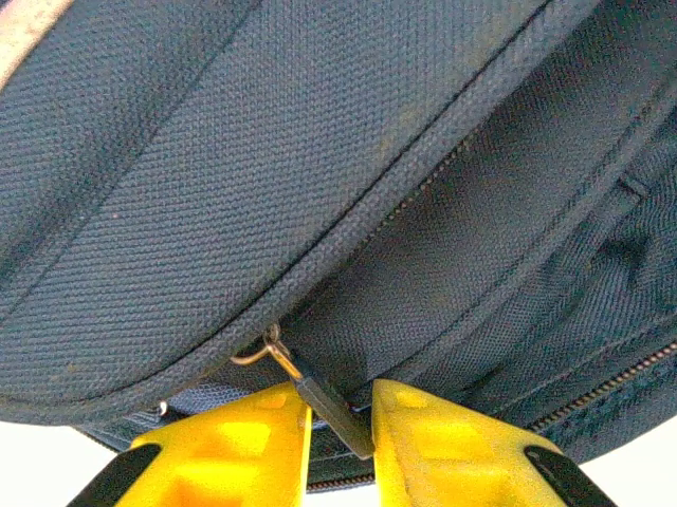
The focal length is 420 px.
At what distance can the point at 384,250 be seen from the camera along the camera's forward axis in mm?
99

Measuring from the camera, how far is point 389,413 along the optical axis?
7.4cm

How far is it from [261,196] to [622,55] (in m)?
0.08

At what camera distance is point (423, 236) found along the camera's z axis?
9.9cm

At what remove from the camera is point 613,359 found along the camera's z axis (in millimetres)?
105

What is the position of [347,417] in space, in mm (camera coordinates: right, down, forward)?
(3, 34, 84)

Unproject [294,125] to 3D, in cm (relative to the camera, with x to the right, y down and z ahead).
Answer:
(-0.6, -1.9, 6.3)

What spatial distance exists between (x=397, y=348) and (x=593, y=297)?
53 millimetres

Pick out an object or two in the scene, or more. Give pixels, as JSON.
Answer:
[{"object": "thin metal ring", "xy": [266, 350]}]

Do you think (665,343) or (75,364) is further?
(665,343)

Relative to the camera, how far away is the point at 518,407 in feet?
0.36

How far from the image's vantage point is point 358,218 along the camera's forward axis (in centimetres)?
6.3

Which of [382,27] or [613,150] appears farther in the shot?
[613,150]

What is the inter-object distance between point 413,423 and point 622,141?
0.07 metres

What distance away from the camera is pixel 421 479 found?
56mm

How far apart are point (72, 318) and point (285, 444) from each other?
0.135 feet

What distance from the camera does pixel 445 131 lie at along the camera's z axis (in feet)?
0.20

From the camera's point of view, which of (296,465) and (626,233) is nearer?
(296,465)
